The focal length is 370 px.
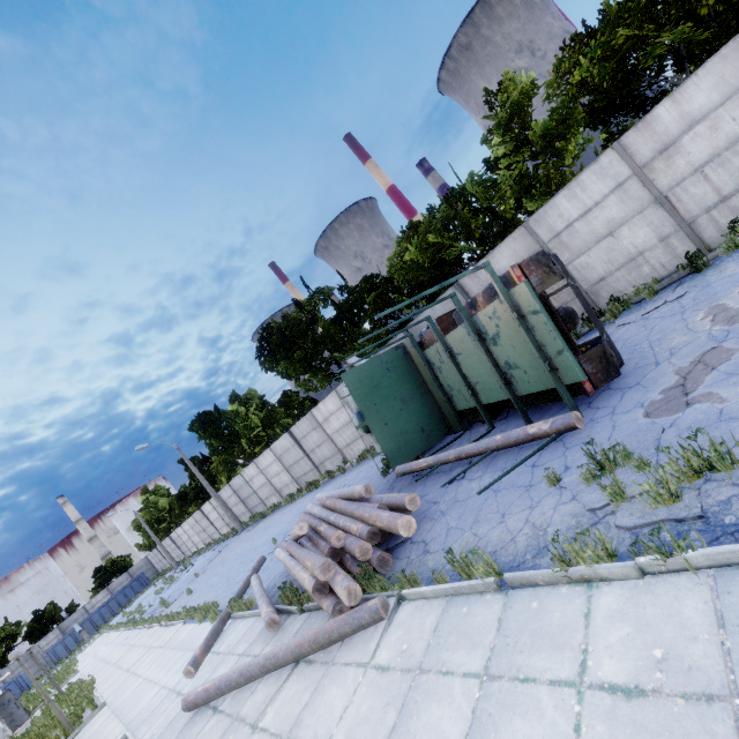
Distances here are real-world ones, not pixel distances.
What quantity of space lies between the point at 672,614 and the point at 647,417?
10.5 feet

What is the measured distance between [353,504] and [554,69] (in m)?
16.2

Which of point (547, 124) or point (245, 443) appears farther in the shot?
point (245, 443)

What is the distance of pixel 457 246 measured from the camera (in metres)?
14.9

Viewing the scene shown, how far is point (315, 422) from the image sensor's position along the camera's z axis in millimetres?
21344

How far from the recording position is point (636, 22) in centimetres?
1033

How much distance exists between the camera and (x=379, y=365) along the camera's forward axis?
11602 millimetres

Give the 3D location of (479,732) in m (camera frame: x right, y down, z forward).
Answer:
(0.95, 3.13, 3.19)

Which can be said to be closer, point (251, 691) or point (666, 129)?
point (251, 691)

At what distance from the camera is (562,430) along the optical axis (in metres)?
6.38

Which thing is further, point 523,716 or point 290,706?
point 290,706

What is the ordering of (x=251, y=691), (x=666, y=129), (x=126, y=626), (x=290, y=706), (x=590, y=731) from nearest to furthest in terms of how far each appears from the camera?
(x=590, y=731) → (x=290, y=706) → (x=251, y=691) → (x=666, y=129) → (x=126, y=626)

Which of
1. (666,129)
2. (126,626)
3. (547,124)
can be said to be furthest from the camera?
(126,626)

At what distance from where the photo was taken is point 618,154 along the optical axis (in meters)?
9.61

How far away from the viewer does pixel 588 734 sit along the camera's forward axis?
265cm

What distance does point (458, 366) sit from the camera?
9570mm

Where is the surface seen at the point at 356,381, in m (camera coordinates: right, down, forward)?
(-0.41, 0.37, 11.31)

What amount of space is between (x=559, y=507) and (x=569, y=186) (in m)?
9.39

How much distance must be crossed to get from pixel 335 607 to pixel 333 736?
6.71 feet

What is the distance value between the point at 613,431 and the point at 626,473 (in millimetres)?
1191

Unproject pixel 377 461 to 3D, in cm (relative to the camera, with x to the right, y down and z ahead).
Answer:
(33, 404, 1627)

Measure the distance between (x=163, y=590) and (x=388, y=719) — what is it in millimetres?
37567

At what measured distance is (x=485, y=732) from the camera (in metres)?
3.15
